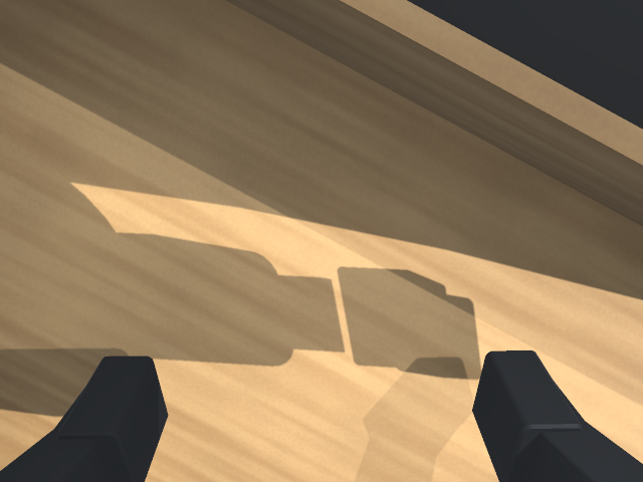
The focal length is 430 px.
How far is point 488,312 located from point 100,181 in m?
0.103

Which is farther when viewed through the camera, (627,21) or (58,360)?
(58,360)

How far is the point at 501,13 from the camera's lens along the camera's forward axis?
96 millimetres

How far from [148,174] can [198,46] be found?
0.033 metres

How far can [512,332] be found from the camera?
0.106 m

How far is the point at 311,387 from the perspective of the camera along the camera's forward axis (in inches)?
4.47

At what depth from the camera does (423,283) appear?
106 millimetres

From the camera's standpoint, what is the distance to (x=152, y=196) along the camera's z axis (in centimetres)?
10.7

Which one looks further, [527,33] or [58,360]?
[58,360]

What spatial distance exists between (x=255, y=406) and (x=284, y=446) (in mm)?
14

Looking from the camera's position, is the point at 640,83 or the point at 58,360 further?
the point at 58,360

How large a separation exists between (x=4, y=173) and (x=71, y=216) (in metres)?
0.020

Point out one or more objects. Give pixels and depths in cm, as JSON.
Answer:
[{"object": "tray", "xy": [306, 233], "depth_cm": 10.6}]

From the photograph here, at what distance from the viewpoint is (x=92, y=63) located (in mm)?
102

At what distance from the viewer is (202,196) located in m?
0.106

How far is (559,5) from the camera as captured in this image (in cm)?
9.4

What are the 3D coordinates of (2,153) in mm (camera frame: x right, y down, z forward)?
(-81, -22, 108)

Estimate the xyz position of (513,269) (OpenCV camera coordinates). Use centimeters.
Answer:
(4.7, 0.7, 10.3)
